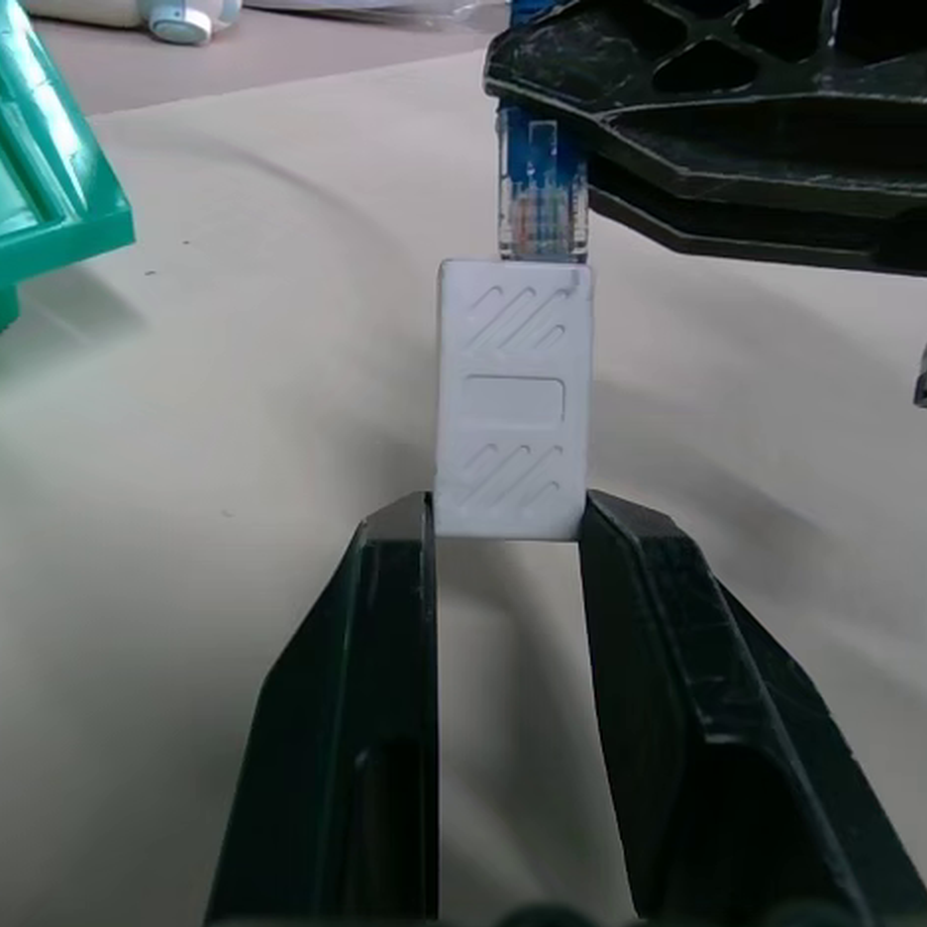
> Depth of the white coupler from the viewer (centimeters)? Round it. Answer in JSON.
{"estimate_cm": 10}
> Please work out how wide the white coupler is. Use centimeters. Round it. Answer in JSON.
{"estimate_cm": 2}
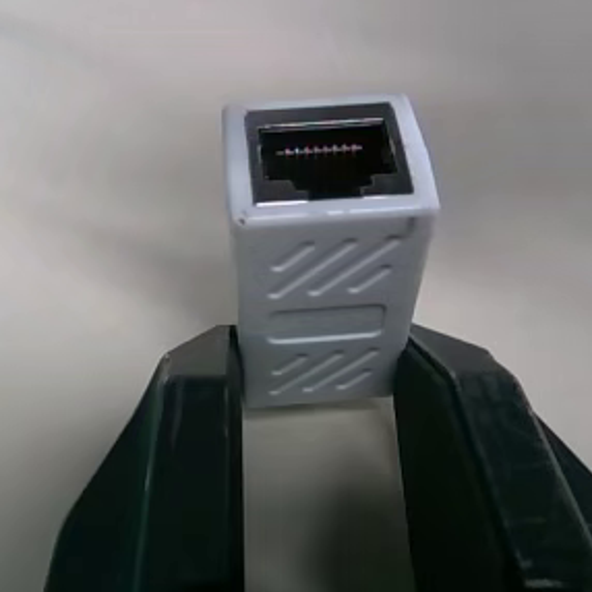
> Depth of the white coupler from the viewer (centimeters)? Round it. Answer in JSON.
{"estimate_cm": 8}
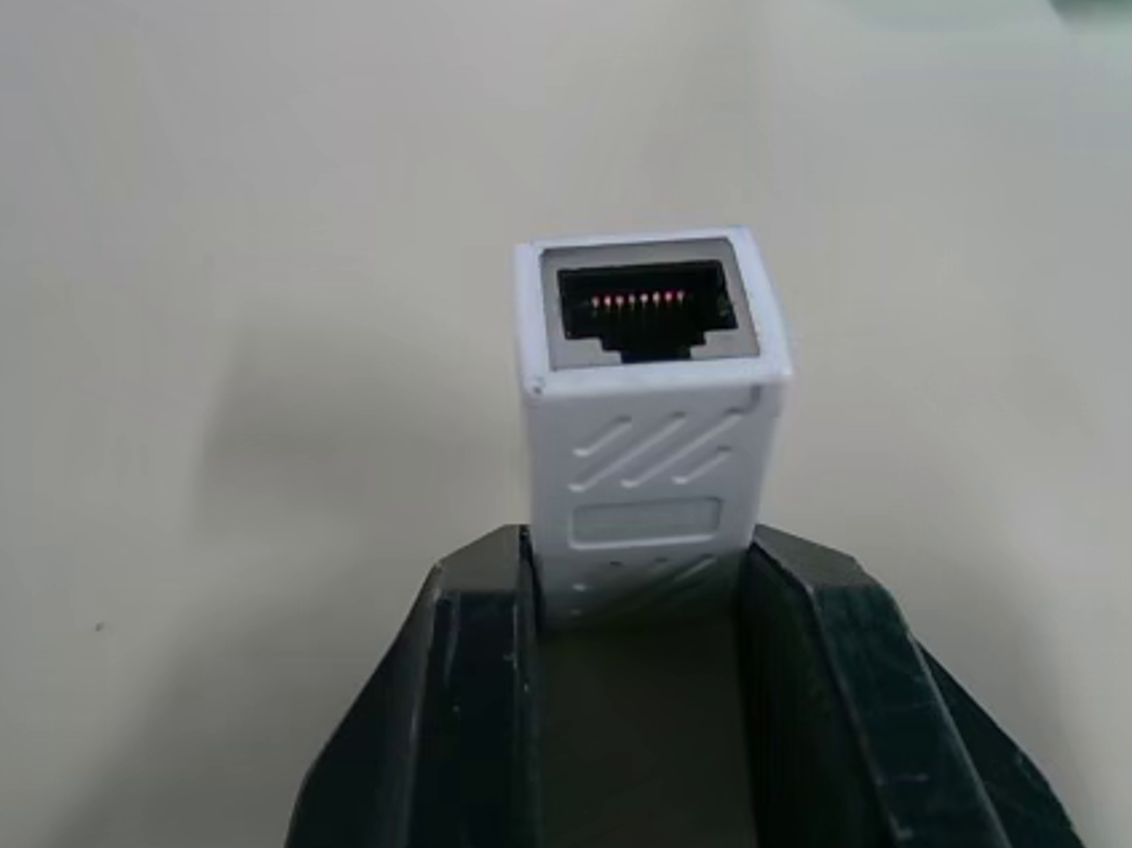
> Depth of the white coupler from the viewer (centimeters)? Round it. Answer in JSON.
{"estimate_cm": 8}
